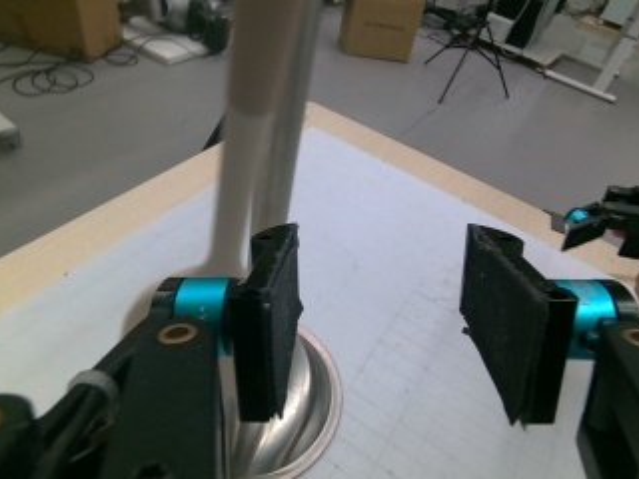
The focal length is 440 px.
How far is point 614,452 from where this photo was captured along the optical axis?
63 mm

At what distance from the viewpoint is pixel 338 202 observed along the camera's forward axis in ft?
1.765

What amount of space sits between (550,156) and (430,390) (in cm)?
207.6

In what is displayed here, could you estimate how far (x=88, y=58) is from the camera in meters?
1.994

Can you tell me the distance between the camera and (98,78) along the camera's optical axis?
1926mm

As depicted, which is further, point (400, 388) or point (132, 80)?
point (132, 80)

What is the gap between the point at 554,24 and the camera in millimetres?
3834

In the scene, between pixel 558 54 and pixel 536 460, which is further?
pixel 558 54

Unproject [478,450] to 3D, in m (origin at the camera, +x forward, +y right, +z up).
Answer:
(0.338, 0.127, -0.168)

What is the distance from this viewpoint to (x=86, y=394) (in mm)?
61

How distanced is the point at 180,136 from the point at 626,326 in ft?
5.934

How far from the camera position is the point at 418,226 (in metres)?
0.530

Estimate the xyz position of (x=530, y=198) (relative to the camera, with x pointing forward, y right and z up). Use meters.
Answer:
(1.777, 0.886, 0.172)

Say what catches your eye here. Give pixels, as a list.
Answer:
- handle (246, 130)

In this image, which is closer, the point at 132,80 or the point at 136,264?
the point at 136,264

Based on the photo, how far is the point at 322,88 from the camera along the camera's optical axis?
219.0cm

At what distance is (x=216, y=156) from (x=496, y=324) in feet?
1.786

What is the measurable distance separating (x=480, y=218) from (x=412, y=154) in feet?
0.544
